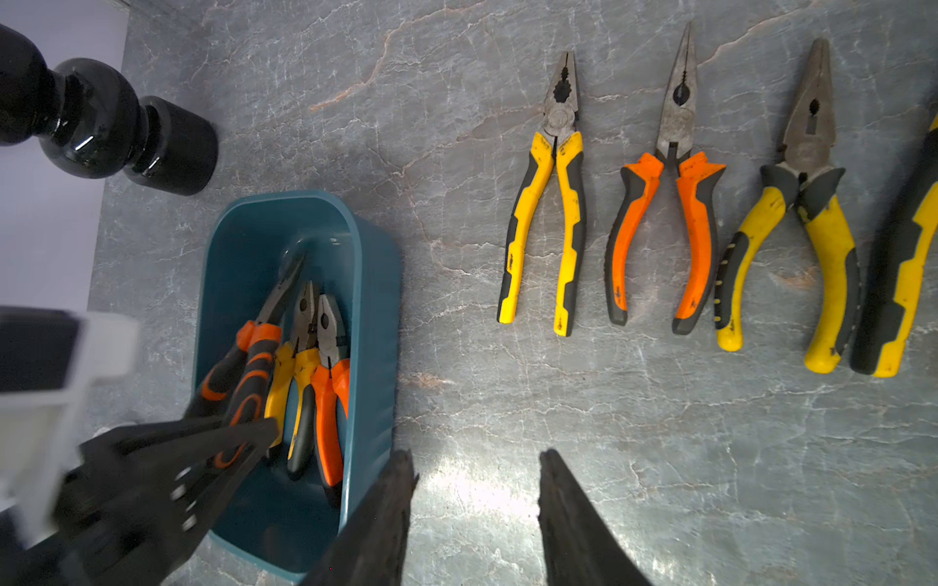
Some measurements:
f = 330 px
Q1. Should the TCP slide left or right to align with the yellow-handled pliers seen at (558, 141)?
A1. right

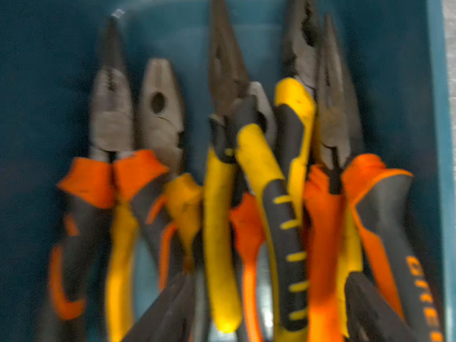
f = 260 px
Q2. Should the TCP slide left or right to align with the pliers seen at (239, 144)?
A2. left

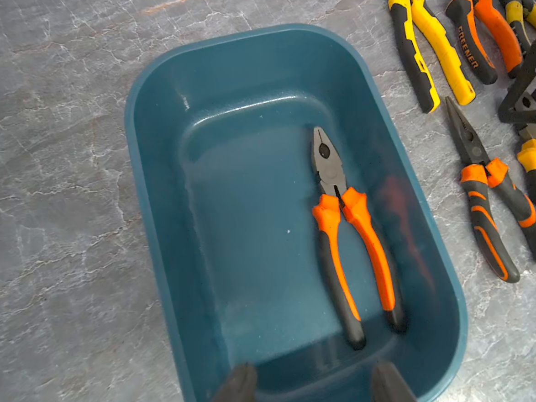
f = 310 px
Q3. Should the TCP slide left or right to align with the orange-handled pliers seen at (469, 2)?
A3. right

